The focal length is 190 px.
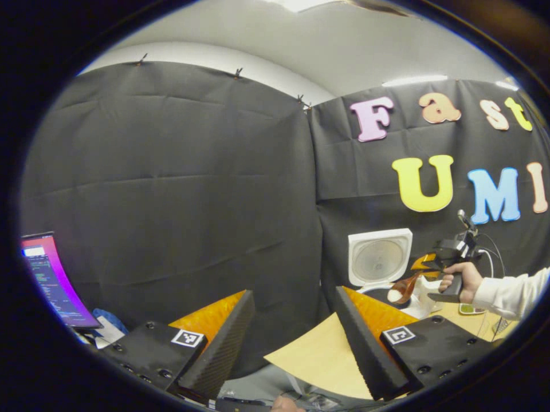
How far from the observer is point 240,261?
0.854 metres

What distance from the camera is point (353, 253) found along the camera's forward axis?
2.127ft

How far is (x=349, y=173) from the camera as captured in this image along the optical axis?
114.4cm

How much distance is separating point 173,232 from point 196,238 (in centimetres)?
10.5

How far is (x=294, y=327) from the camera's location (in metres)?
1.018

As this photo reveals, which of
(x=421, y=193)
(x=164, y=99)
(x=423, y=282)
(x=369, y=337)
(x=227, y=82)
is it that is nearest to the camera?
(x=369, y=337)

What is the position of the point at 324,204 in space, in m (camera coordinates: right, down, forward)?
(0.357, -0.012, 1.285)

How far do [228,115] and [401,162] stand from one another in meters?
1.038

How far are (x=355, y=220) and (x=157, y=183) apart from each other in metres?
1.130

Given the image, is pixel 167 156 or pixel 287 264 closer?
pixel 167 156

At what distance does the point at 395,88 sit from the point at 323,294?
72.44 inches

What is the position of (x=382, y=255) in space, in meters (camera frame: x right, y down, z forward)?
(0.443, 0.234, 0.637)

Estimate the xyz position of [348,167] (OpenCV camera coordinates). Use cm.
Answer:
(49.5, -30.2, 114.6)

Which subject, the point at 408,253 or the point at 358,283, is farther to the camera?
the point at 358,283

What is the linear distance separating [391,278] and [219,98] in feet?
4.525

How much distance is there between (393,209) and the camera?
91.4 cm

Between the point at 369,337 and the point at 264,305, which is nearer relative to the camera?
the point at 369,337

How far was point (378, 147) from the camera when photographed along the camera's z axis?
979 millimetres

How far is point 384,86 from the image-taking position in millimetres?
866

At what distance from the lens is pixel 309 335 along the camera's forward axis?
0.575m

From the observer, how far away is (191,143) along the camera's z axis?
74.3cm

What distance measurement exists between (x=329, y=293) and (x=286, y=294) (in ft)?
1.410

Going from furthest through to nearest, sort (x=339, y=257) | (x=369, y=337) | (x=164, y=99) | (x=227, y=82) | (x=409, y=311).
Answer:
(x=339, y=257) > (x=227, y=82) > (x=164, y=99) > (x=409, y=311) > (x=369, y=337)
